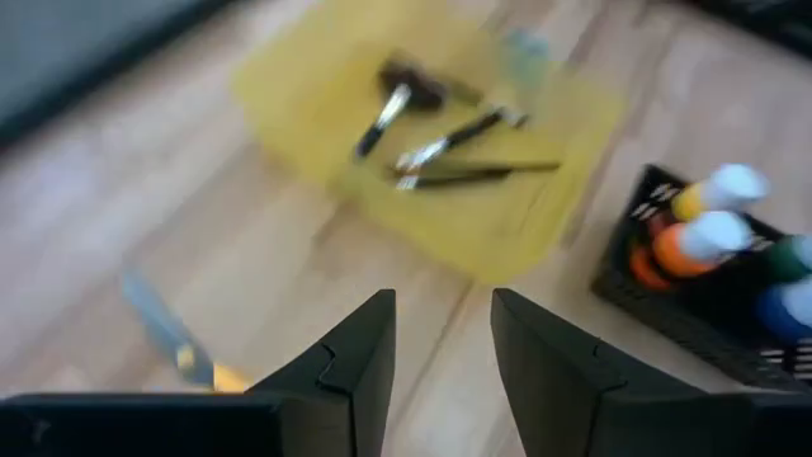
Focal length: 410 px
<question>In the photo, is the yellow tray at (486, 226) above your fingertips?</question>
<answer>Yes.</answer>
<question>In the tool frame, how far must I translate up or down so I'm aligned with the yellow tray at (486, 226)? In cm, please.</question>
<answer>Move the gripper 5.5cm down.</answer>
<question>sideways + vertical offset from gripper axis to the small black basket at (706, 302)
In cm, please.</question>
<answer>Move 21.5cm to the right and 10.1cm down.</answer>
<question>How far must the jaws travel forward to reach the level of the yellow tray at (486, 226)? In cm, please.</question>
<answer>Around 22.2cm forward.</answer>
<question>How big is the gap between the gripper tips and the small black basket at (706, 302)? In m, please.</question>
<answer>approx 0.297m</answer>
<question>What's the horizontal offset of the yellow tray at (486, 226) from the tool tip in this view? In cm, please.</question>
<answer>5.2cm to the right or so.</answer>
